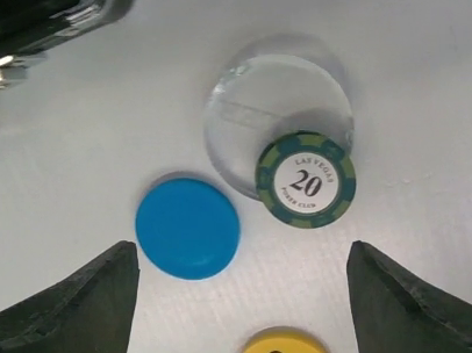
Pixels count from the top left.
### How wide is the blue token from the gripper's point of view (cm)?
roughly 5.0 cm

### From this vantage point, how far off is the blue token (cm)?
The depth is 23.2 cm.

